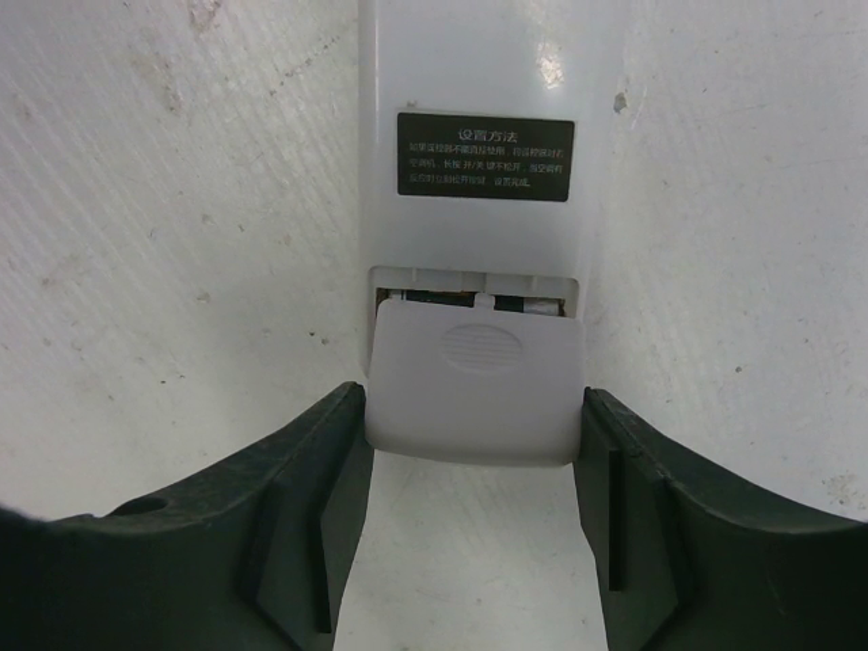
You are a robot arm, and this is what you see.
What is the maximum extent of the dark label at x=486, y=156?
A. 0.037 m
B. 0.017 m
A
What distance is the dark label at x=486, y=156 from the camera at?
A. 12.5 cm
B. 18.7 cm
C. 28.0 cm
A
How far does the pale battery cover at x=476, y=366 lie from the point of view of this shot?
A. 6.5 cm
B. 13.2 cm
B
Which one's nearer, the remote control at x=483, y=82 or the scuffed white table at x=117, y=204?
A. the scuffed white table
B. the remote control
B
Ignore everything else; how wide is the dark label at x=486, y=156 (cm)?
1.7 cm.
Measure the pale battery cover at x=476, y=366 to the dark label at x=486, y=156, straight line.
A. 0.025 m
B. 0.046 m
B
